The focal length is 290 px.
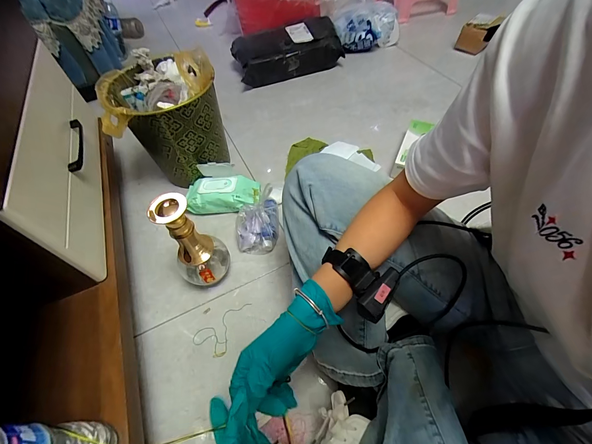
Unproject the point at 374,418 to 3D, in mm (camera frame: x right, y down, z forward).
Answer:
(110, 275, 398)

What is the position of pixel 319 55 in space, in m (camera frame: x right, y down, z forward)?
(0.086, -0.607, 1.035)

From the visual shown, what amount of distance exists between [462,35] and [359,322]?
3.855 ft

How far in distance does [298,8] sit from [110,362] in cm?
128.4

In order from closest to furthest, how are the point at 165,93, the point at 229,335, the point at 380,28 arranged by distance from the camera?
the point at 229,335
the point at 165,93
the point at 380,28

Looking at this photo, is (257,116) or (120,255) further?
(257,116)

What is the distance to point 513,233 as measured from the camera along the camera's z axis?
29.0cm

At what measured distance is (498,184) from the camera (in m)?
0.279

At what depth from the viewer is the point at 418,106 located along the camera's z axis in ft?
3.052

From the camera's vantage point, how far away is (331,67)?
1083mm

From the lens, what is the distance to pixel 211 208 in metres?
0.719

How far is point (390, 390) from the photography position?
386 mm

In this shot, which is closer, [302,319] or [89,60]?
[302,319]

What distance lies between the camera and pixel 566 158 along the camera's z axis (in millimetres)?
212

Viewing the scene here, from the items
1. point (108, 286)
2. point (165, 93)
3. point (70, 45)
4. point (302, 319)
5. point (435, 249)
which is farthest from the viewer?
point (70, 45)

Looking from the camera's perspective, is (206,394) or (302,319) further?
(206,394)

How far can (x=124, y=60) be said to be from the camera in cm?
120.5

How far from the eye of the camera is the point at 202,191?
27.97 inches

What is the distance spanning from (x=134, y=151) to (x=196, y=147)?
0.359 meters

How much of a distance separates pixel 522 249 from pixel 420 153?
0.468 ft

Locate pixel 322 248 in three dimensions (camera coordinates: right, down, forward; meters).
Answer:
(0.041, 0.040, 0.434)

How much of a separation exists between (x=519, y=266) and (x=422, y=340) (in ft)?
0.682

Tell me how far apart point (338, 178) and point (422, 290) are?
214 mm
